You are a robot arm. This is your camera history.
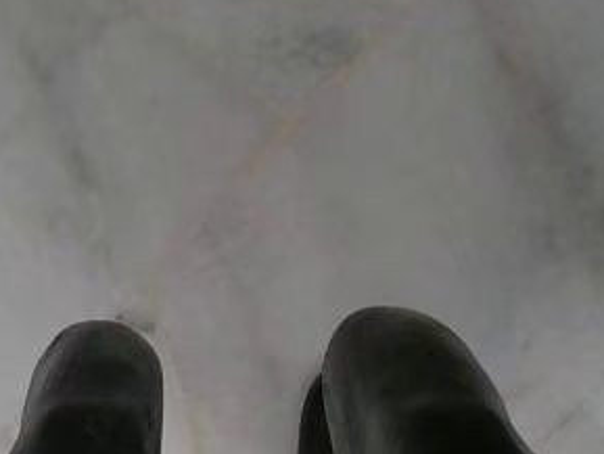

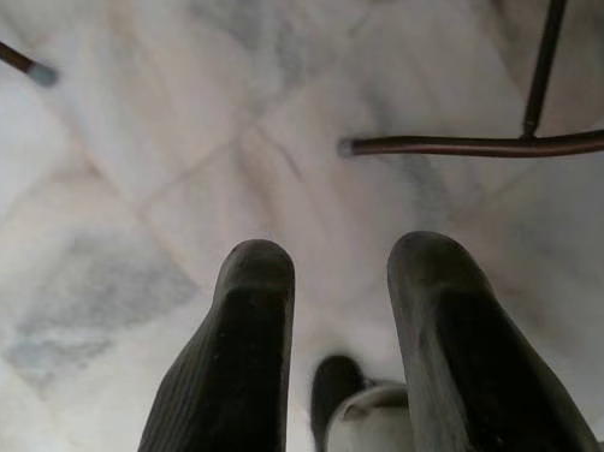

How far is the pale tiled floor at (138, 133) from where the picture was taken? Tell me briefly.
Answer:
Roughly 67 cm.
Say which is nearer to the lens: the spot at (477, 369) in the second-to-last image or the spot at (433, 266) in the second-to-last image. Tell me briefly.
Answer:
The spot at (477, 369) in the second-to-last image, by the look of it.
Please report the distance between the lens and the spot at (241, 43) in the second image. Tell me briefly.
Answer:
Somewhere near 69 cm.
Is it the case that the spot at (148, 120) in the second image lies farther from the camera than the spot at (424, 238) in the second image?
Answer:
yes
